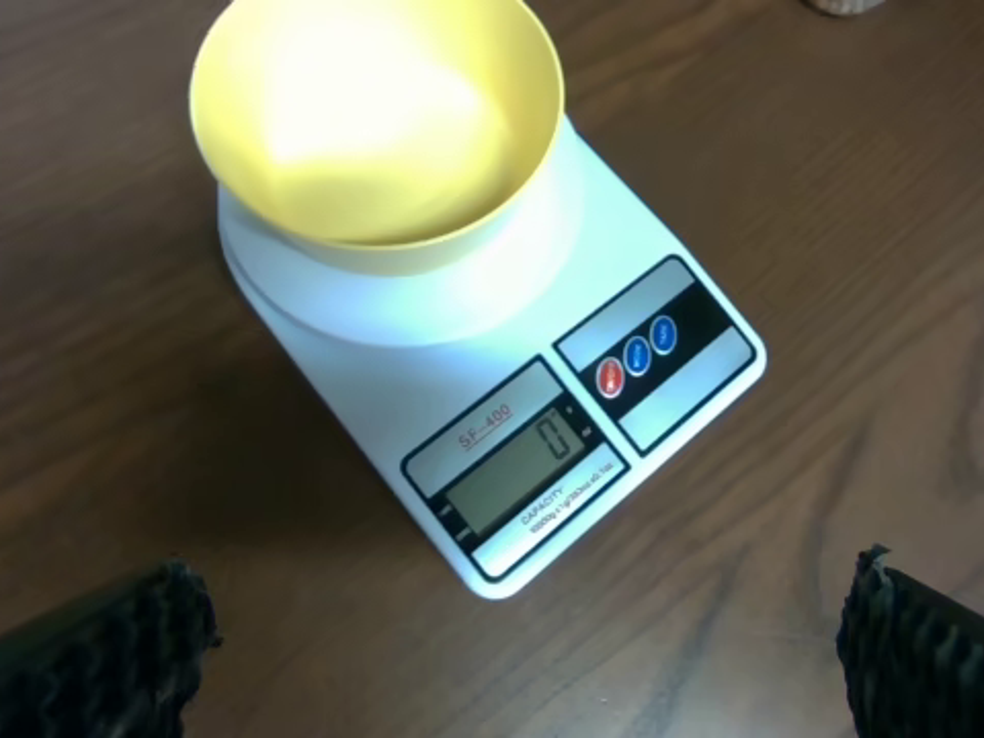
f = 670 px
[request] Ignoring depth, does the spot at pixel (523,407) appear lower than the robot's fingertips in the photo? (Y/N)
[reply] N
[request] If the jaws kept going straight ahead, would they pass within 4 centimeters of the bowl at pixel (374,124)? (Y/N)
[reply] N
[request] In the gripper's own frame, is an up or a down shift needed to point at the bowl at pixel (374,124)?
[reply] up
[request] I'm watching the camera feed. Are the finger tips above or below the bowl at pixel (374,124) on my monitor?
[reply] below
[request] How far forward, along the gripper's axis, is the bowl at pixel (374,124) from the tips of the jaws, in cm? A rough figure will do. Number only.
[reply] 20
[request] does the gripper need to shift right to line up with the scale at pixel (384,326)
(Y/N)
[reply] N
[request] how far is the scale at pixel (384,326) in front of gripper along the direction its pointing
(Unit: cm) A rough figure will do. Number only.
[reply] 15
